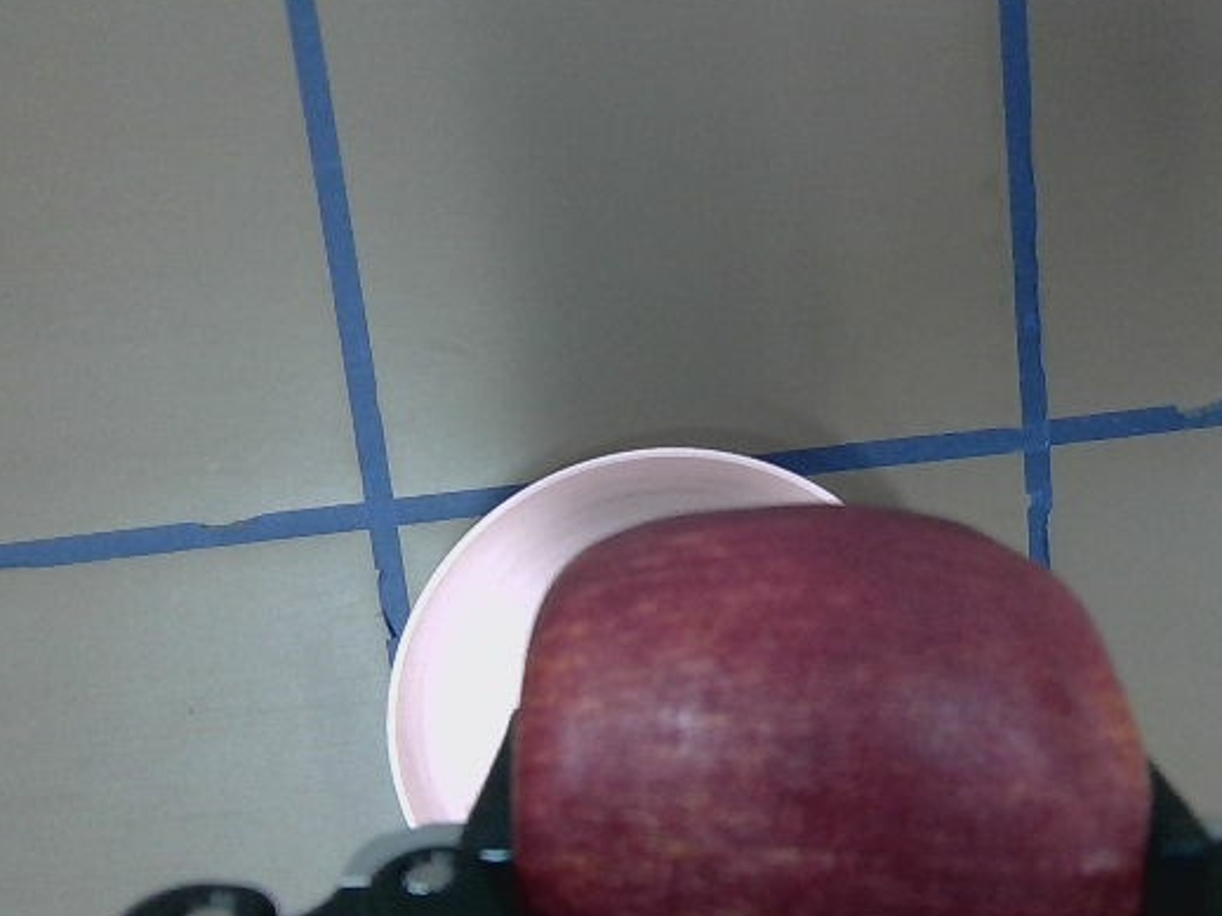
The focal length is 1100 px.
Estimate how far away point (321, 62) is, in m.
0.372
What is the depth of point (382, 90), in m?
0.375
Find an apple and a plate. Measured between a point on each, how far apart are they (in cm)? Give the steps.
Apple: at (837, 801), depth: about 10.7 cm
Plate: at (460, 660), depth: about 39.4 cm
Gap in the image plane: about 11.2 cm
Depth gap = 39.4 - 10.7 = 28.7 cm
Total distance = sqrt(gap in the image plane^2 + depth gap^2) = sqrt(11.2^2 + 28.7^2) = 30.8 cm
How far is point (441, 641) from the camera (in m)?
0.387
